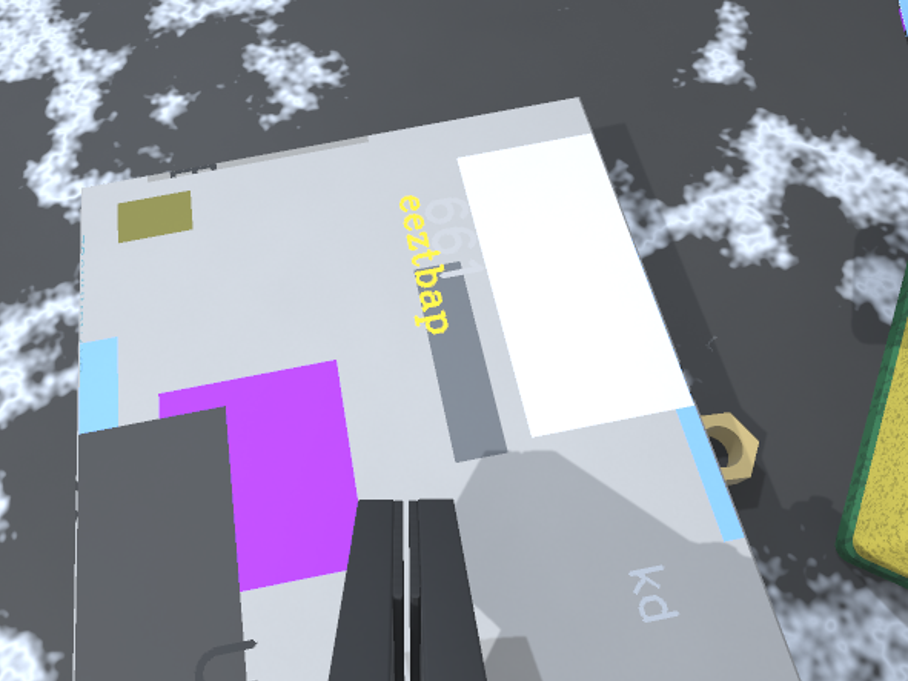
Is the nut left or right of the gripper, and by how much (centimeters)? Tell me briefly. Approximately 8 cm right.
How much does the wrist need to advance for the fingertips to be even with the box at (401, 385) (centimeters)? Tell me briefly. Around 4 cm to go.
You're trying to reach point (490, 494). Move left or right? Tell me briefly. Right for point (490, 494).
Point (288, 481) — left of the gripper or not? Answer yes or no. Yes
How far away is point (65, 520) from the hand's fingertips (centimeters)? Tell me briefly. 10 cm from the fingertips.
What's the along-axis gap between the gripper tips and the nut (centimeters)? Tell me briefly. 5 cm.
